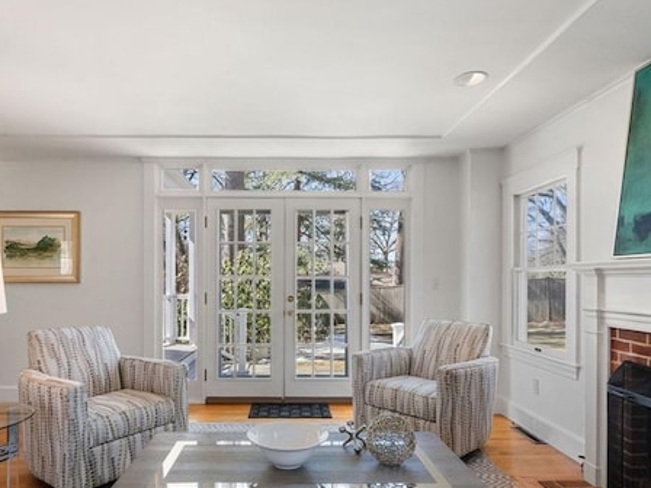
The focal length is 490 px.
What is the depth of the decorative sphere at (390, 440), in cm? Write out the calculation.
Opposite edges: (390, 413), (390, 466)
Physical size: about 21.9 cm
Apparent size = 466 - 413 = 53 px
Distance = focal length * physical size / apparent size = 490 * 21.9 / 53 = 202.5 cm
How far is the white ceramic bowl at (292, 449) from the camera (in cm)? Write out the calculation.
Opposite edges: (246, 436), (328, 436)
Physical size: about 33.5 cm
Apparent size = 328 - 246 = 82 px
Distance = focal length * physical size / apparent size = 490 * 33.5 / 82 = 200.2 cm
